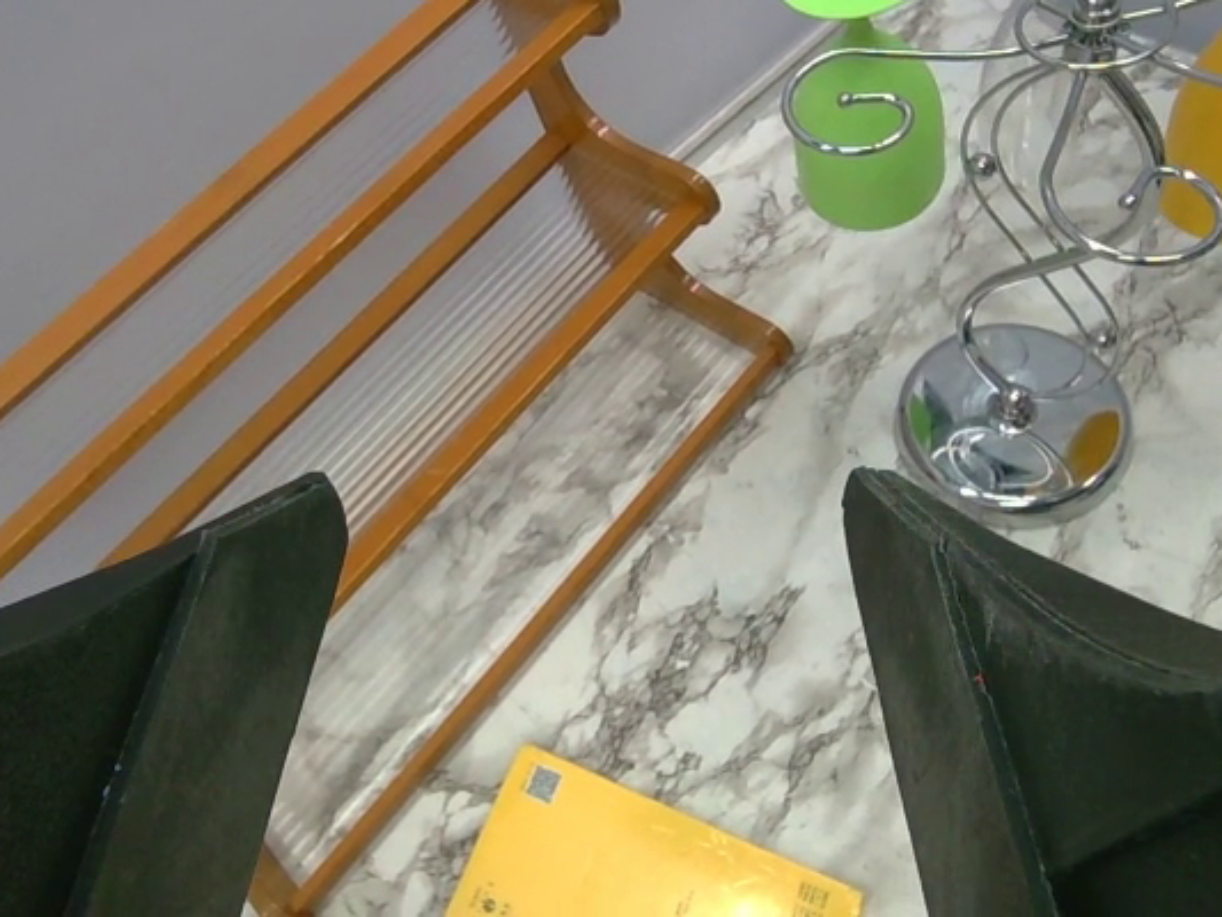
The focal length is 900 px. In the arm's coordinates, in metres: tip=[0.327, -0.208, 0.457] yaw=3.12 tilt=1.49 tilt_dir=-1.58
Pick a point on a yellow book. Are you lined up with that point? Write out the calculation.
Yellow book: pixel (574, 847)
Where the gripper would land, going straight down: (806, 854)
Offset right in the image: about -0.132 m
Offset up in the image: about 0.007 m
Image right, in the arm's axes = (cos(yaw), sin(yaw)) = (cos(3.12), sin(3.12)) = (-1.000, 0.022)
Image up, in the arm's axes = (-sin(yaw), cos(yaw)) = (-0.022, -1.000)
Move = offset right * image right + offset up * image up = -0.132 * (-1.000, 0.022) + 0.007 * (-0.022, -1.000) = (0.132, -0.010) m
Goal = tip + move = (0.327, -0.208) + (0.132, -0.010) = (0.459, -0.218) m
Distance to move = sqrt(0.132^2 + (-0.010)^2) = 0.132 m
Lined up (within 0.02 m)? 0.132 >= 0.02, so no
